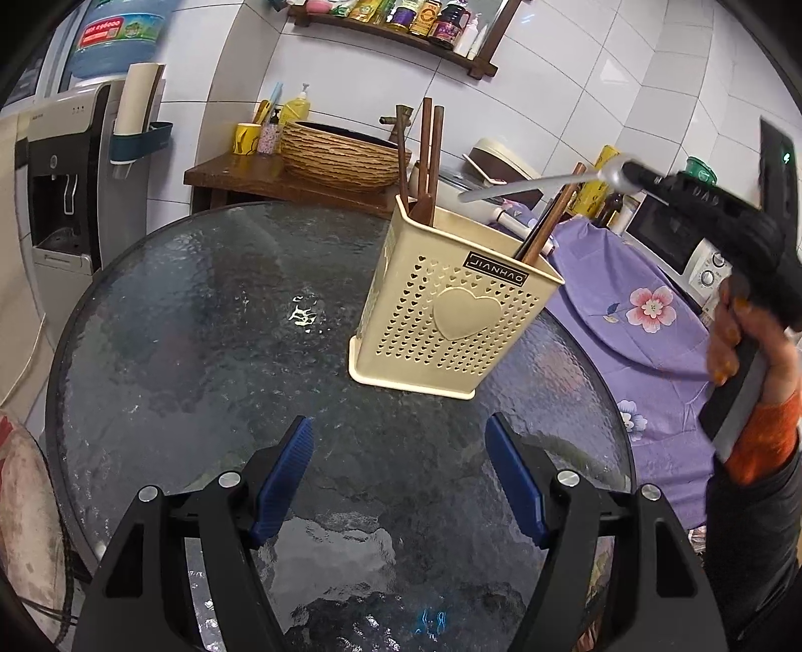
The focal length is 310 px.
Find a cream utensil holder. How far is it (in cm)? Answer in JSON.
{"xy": [454, 306], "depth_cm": 23.0}
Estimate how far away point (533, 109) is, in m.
0.91
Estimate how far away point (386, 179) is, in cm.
75.8
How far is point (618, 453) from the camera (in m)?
0.34
